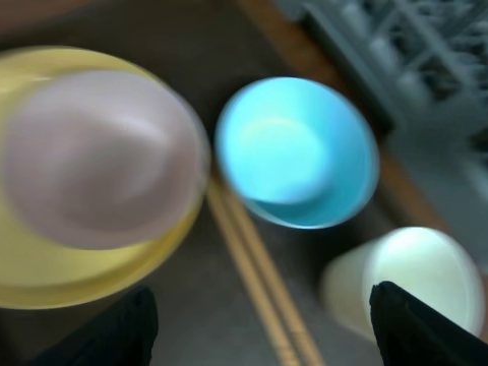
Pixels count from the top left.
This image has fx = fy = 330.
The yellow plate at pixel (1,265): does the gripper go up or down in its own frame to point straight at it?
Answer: down
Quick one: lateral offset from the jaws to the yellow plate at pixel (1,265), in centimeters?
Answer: left: 17
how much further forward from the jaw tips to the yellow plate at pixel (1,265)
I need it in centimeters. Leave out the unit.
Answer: 9
